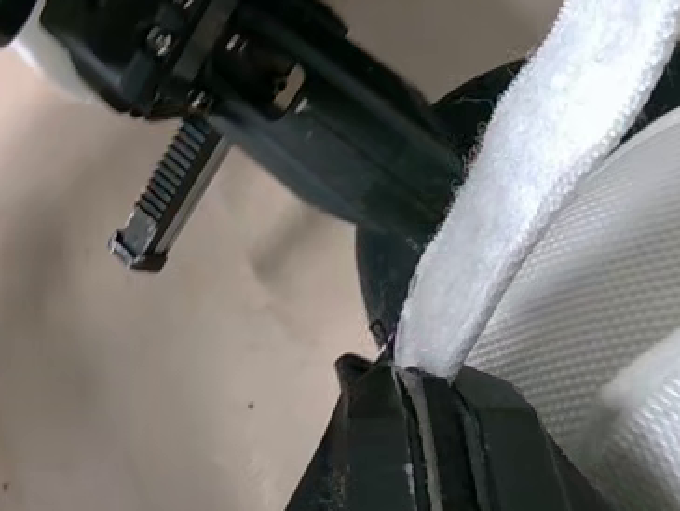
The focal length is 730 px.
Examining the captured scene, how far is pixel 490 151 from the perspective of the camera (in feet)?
0.281

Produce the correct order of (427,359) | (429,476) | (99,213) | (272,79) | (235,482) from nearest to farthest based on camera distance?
(429,476) < (427,359) < (272,79) < (235,482) < (99,213)

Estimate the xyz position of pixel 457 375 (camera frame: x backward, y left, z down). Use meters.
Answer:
(-0.085, -0.014, 0.014)

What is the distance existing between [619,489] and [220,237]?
6.16 inches

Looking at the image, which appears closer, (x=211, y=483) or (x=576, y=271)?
(x=576, y=271)

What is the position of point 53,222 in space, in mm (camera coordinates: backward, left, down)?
(-267, 103, -11)

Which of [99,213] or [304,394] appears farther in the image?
[99,213]

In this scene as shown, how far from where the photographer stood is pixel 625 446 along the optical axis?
0.257 ft

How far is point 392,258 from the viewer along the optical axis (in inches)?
5.84

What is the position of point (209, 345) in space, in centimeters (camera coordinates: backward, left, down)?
(-20.4, 3.7, 2.6)

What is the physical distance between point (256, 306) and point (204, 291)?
0.021 metres

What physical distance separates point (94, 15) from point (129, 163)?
4.54 inches

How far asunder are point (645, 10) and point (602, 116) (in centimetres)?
1.0

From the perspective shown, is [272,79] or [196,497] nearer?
[272,79]

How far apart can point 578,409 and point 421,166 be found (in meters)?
0.060

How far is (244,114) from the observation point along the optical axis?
0.147 meters

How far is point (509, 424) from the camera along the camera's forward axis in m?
0.071

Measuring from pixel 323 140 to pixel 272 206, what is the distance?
70 mm

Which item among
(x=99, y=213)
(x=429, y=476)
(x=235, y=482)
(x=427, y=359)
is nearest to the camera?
(x=429, y=476)

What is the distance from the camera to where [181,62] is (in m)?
0.142

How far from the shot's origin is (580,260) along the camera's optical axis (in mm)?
102

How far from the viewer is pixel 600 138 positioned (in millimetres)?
73

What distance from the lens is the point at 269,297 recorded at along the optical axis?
0.650ft
